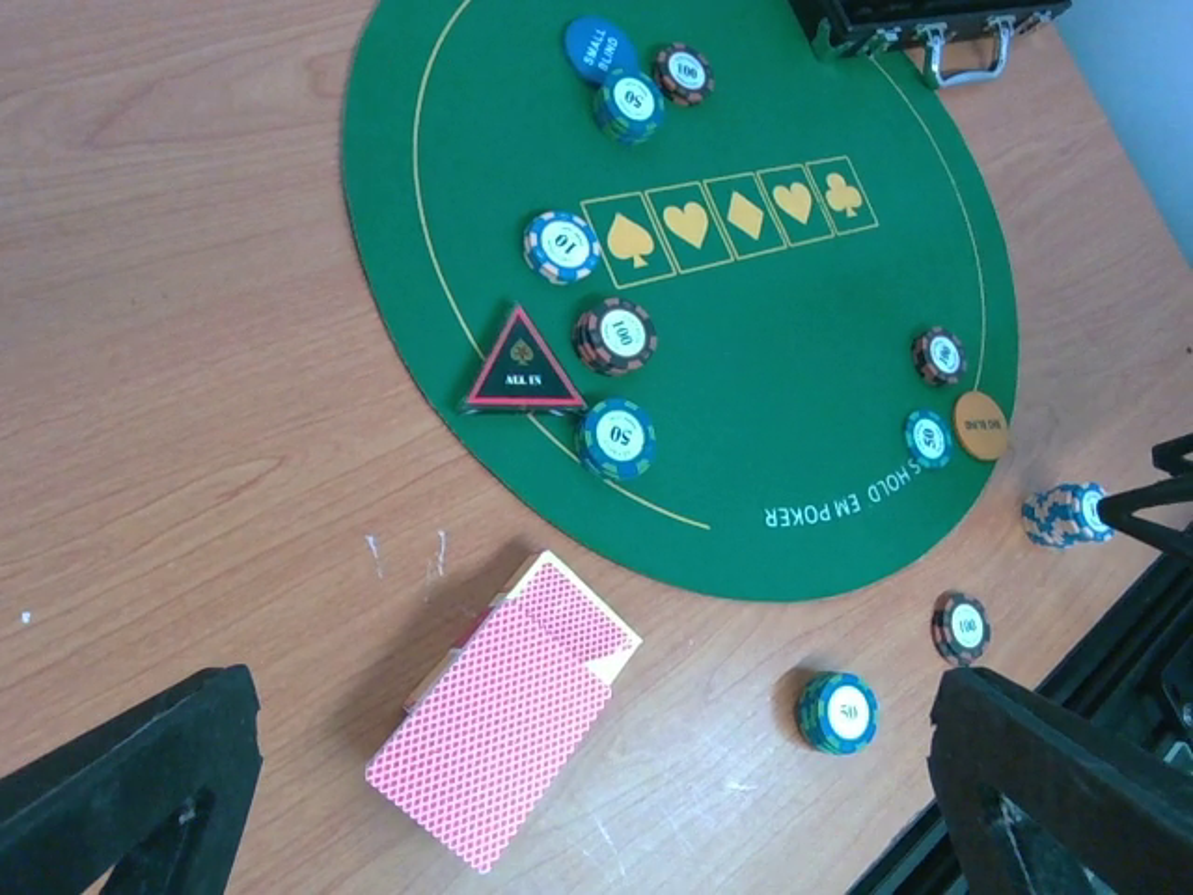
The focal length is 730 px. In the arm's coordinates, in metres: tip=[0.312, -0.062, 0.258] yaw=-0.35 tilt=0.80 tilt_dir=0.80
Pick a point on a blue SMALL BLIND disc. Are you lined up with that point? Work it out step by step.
Blue SMALL BLIND disc: at (597, 49)
Spot straight below the gripper: (371, 676)
Gap right in the picture ≈ 0.101 m
Gap up in the picture ≈ 0.365 m
Picture right, in the arm's axes = (cos(yaw), sin(yaw)) = (cos(-0.35), sin(-0.35)) = (0.939, -0.343)
Picture up, in the arm's axes = (-sin(yaw), cos(yaw)) = (0.343, 0.939)
Move = gap right × picture right + gap up × picture up = 0.101 × (0.939, -0.343) + 0.365 × (0.343, 0.939) = (0.220, 0.308) m
New position = tip + move = (0.312, -0.062) + (0.220, 0.308) = (0.532, 0.246) m
Length of the move = √(0.220² + 0.308²) = 0.379 m
Lined up (within 0.02 m)? 0.379 ≥ 0.02, so no
